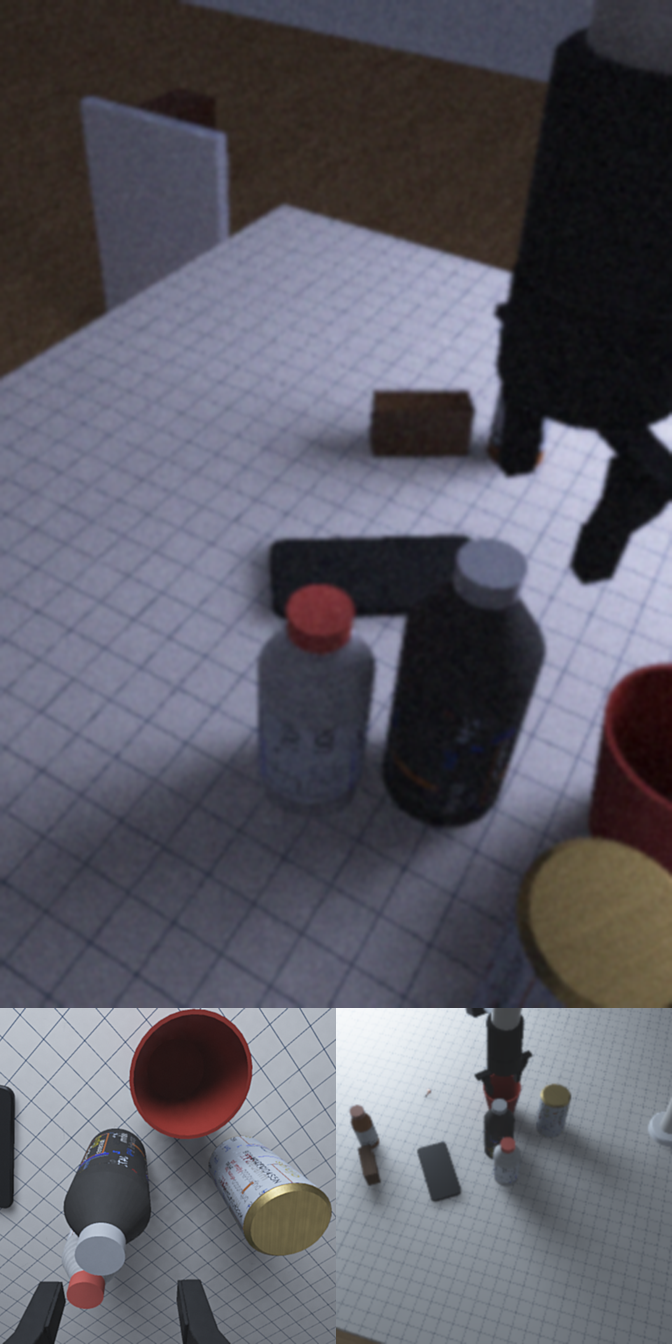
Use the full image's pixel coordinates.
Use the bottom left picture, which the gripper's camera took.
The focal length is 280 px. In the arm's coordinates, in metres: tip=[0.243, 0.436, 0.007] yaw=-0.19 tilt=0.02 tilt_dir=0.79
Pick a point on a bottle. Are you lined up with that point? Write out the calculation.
Bottle: at (108, 1200)
Going straight down, the gripper lands at: (125, 1215)
Error right in the picture ≈ -0.011 m
Error up in the picture ≈ 0.009 m
Picture right, in the arm's axes = (cos(yaw), sin(yaw)) = (cos(-0.19), sin(-0.19)) = (0.982, -0.189)
Picture up, in the arm's axes = (-sin(yaw), cos(yaw)) = (0.189, 0.982)
Move = error right × picture right + error up × picture up = -0.011 × (0.982, -0.189) + 0.009 × (0.189, 0.982) = (-0.009, 0.011) m
Goal = tip + move = (0.243, 0.436) + (-0.009, 0.011) = (0.234, 0.447) m
Length of the move = √((-0.009)² + 0.011²) = 0.014 m
Lined up (within 0.02 m)? 0.014 < 0.02, so yes
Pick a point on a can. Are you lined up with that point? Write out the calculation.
Can: at (269, 1198)
Going straight down, the gripper lands at: (125, 1215)
Error right in the picture ≈ 0.103 m
Error up in the picture ≈ 0.001 m
Picture right, in the arm's axes = (cos(yaw), sin(yaw)) = (cos(-0.19), sin(-0.19)) = (0.982, -0.189)
Picture up, in the arm's axes = (-sin(yaw), cos(yaw)) = (0.189, 0.982)
Move = error right × picture right + error up × picture up = 0.103 × (0.982, -0.189) + 0.001 × (0.189, 0.982) = (0.101, -0.018) m
Goal = tip + move = (0.243, 0.436) + (0.101, -0.018) = (0.344, 0.418) m
Length of the move = √(0.101² + (-0.018)²) = 0.103 m
Lined up (within 0.02 m)? 0.103 ≥ 0.02, so no
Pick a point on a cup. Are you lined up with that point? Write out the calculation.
Cup: at (190, 1074)
Going straight down, the gripper lands at: (125, 1215)
Error right in the picture ≈ 0.063 m
Error up in the picture ≈ 0.075 m
Picture right, in the arm's axes = (cos(yaw), sin(yaw)) = (cos(-0.19), sin(-0.19)) = (0.982, -0.189)
Picture up, in the arm's axes = (-sin(yaw), cos(yaw)) = (0.189, 0.982)
Move = error right × picture right + error up × picture up = 0.063 × (0.982, -0.189) + 0.075 × (0.189, 0.982) = (0.076, 0.062) m
Goal = tip + move = (0.243, 0.436) + (0.076, 0.062) = (0.319, 0.498) m
Length of the move = √(0.076² + 0.062²) = 0.098 m
Lined up (within 0.02 m)? 0.098 ≥ 0.02, so no
